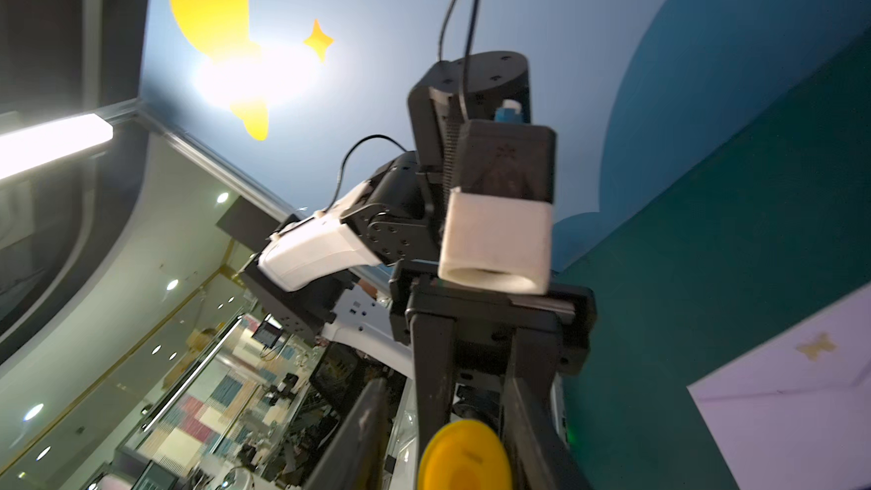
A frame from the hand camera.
**Question:** how far forward must the claw go to be level with the envelope at pixel <804, 408>
No need to be exact. Spell it out.
**Answer:** One hundred fourteen millimetres.

**Question:** To aim straight at the envelope at pixel <804, 408>, how far up or down in the gripper's frame should the gripper travel? No need to be exact. Spell it out.
**Answer:** Down: one hundred sixty-four millimetres.

**Question:** Say whether the envelope at pixel <804, 408> is left of the gripper. (Y/N)
**Answer:** N.

